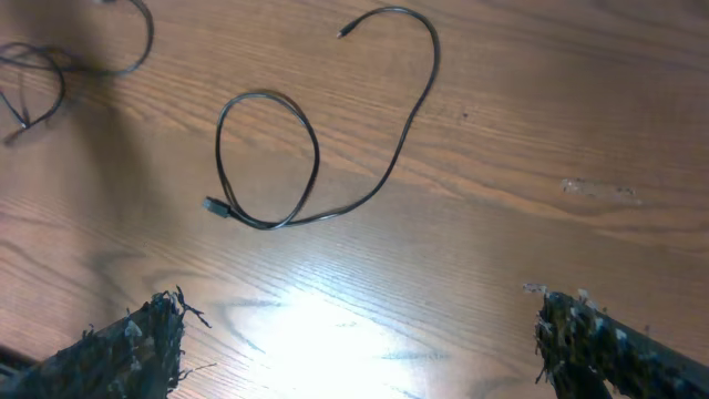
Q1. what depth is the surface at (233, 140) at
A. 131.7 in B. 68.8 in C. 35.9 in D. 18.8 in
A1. D

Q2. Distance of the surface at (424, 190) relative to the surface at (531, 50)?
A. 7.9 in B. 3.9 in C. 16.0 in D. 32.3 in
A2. A

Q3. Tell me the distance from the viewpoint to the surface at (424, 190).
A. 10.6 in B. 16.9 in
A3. B

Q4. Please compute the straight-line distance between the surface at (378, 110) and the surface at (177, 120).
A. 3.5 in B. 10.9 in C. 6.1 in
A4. B

